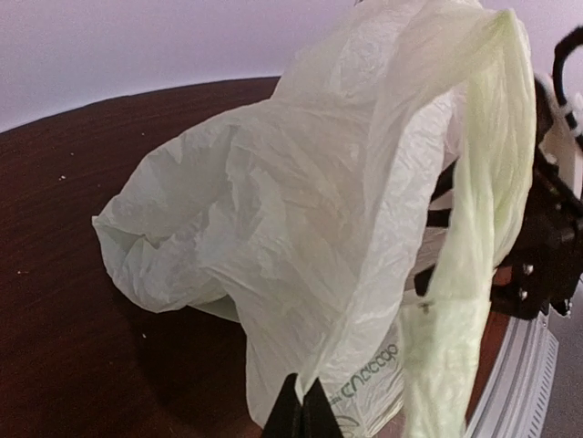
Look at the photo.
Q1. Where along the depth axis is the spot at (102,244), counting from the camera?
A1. 25.4 centimeters

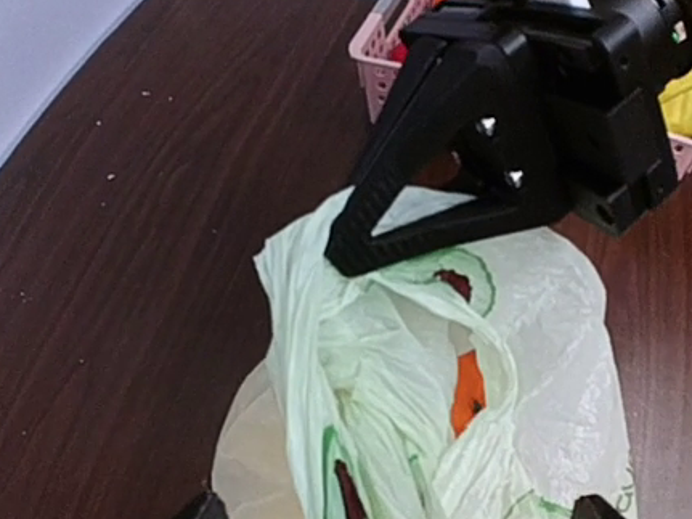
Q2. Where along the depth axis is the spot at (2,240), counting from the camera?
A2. 45.5 centimeters

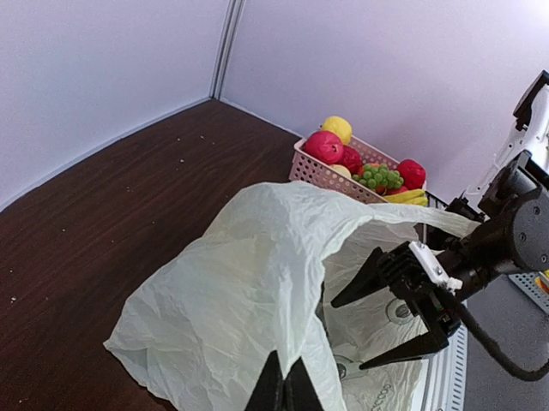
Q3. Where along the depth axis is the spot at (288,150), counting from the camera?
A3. 71.8 centimeters

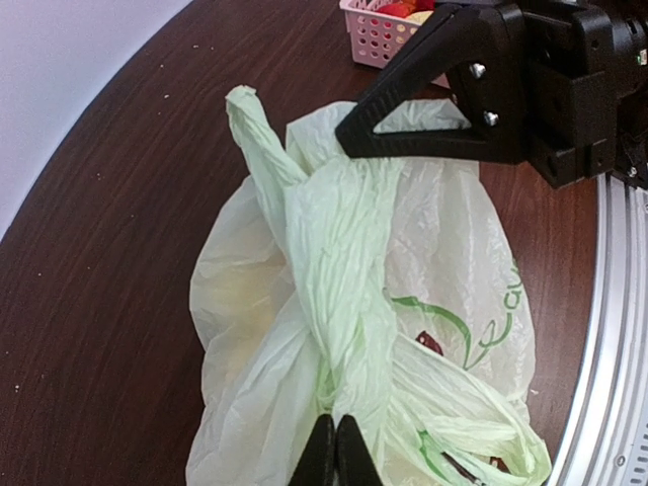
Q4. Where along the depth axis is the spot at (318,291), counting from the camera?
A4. 11.2 centimeters

